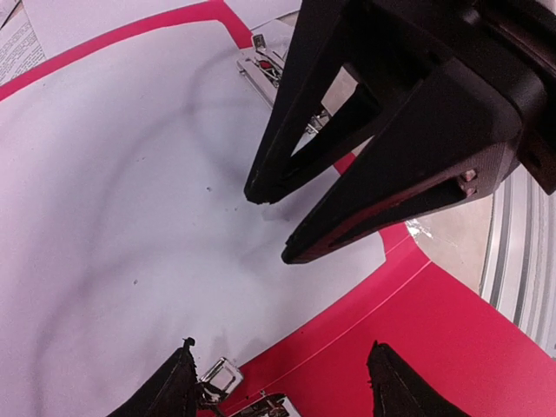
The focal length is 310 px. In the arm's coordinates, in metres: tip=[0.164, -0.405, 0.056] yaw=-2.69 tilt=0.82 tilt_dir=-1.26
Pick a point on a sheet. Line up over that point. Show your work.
Sheet: pixel (135, 248)
Where the gripper would land: (269, 348)
Gap right in the image: about -0.064 m
Gap up in the image: about 0.045 m
Image right, in the arm's axes = (cos(yaw), sin(yaw)) = (cos(-2.69), sin(-2.69)) = (-0.900, -0.436)
Image up, in the arm's axes = (-sin(yaw), cos(yaw)) = (0.436, -0.900)
Move = gap right * image right + gap up * image up = -0.064 * (-0.900, -0.436) + 0.045 * (0.436, -0.900) = (0.077, -0.013) m
Target = tip + move = (0.164, -0.405) + (0.077, -0.013) = (0.241, -0.418) m
Distance to move = sqrt(0.077^2 + (-0.013)^2) = 0.078 m
Lined up already (within 0.02 m)? 0.078 >= 0.02, so no
